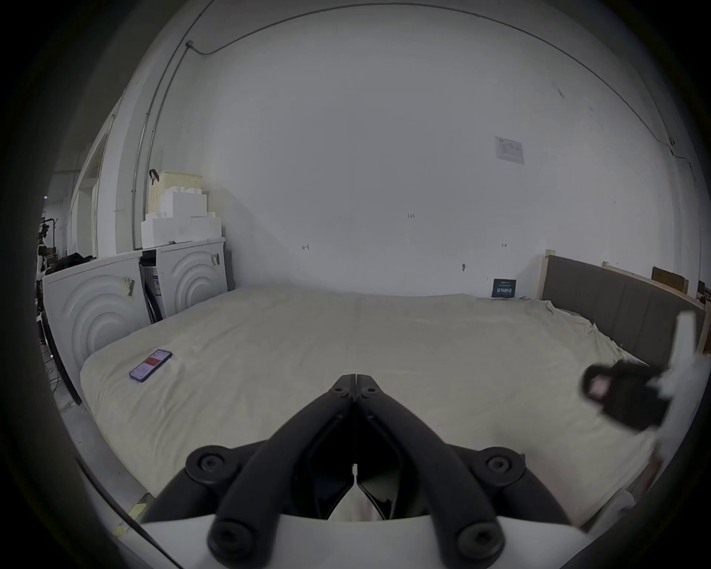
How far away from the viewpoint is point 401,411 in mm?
75

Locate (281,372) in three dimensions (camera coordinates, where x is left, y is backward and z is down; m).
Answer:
(0.187, -0.478, 0.221)

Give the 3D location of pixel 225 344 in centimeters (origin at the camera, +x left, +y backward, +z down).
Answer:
(41.8, -57.0, 19.0)

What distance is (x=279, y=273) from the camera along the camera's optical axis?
4.408 ft

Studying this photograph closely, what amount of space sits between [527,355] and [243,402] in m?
0.80

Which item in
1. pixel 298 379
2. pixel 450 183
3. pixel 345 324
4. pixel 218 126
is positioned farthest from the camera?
pixel 218 126

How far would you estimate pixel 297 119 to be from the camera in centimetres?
106.8

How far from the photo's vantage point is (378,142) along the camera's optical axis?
1.04 m

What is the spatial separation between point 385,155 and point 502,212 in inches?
30.64

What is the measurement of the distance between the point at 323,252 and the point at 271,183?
59.0 cm

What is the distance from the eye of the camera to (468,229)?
108.3 cm

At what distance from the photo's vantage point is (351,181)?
3.706ft

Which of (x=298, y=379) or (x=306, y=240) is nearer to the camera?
(x=298, y=379)

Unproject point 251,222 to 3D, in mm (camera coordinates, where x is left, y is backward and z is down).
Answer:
(719, -1292, -435)

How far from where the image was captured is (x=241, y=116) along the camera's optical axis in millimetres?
1100

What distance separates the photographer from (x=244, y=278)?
140.5 centimetres

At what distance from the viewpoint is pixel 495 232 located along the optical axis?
1.05 metres

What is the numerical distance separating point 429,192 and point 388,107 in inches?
23.82

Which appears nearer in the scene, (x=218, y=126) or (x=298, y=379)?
(x=298, y=379)

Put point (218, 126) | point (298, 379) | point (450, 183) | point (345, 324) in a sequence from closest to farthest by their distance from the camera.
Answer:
point (298, 379) < point (345, 324) < point (450, 183) < point (218, 126)

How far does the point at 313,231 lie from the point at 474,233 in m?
0.96

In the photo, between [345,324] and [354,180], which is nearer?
[345,324]

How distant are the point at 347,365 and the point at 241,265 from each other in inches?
48.62
